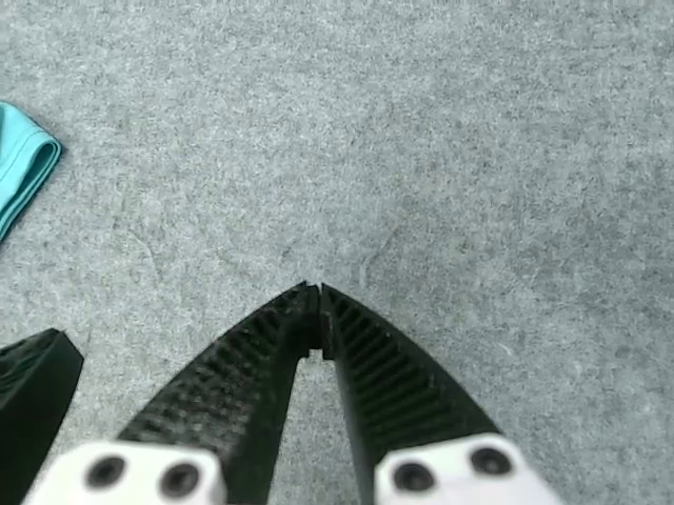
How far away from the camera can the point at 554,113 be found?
0.774 ft

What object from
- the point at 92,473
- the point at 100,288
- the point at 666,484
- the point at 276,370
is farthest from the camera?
the point at 100,288

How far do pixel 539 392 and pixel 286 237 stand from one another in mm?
146

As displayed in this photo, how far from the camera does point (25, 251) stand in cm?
30.2

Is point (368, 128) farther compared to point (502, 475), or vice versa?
point (368, 128)

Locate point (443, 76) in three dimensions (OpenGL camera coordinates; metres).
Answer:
(0.060, 0.088, -0.251)

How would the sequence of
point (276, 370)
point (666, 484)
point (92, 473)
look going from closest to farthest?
point (92, 473) < point (276, 370) < point (666, 484)

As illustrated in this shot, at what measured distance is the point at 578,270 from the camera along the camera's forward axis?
227mm

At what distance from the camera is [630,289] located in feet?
0.726

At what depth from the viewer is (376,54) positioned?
260mm

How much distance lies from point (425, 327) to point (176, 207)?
0.156m

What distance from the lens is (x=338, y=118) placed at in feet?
0.855

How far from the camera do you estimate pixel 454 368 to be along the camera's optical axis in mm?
234

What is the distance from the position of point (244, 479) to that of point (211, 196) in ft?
0.696

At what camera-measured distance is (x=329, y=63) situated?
266mm

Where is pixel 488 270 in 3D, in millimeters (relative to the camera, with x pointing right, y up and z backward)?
(78, -13, -235)

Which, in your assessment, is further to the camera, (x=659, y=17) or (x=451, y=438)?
(x=659, y=17)

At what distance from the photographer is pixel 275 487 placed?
0.811 feet

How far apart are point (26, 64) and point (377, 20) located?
9.32 inches

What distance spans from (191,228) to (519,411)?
196mm

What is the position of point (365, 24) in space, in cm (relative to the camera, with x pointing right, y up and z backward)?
(2.0, 12.1, -26.4)

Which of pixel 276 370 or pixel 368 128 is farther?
pixel 368 128

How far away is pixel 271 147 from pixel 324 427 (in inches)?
6.02
